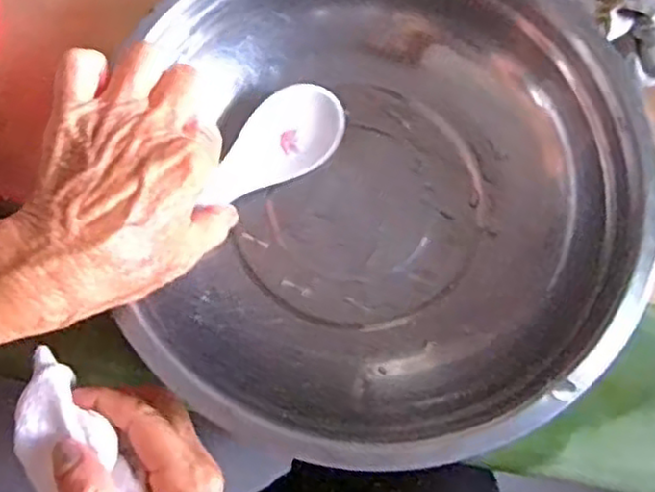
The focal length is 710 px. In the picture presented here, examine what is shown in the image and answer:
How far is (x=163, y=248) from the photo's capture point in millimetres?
292

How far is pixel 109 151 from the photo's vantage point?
0.28 m

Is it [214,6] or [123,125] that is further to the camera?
[214,6]

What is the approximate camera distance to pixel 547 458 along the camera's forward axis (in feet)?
1.27

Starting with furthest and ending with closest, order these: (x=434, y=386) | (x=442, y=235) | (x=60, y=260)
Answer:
(x=442, y=235) → (x=434, y=386) → (x=60, y=260)

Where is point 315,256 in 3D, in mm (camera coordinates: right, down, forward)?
(-8, 5, 400)

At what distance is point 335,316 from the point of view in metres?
0.39

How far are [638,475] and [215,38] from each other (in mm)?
316

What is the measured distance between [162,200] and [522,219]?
20.4cm

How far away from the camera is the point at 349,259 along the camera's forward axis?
402 mm

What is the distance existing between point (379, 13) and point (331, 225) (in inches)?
4.79

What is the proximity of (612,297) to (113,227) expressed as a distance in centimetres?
22.0

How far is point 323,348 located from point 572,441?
5.39 inches

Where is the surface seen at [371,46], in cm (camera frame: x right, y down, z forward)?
(2.4, -11.4, 40.1)

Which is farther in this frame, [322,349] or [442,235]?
[442,235]

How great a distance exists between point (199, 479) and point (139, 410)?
0.04 meters

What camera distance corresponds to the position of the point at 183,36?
14.19 inches

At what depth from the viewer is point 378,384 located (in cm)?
34.7

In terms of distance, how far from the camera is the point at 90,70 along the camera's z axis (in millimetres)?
295

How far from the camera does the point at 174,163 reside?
289mm

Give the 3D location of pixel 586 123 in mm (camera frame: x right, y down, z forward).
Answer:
(126, -61, 362)

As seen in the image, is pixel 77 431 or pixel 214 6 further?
pixel 214 6

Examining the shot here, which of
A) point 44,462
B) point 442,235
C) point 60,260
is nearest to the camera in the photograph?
point 60,260
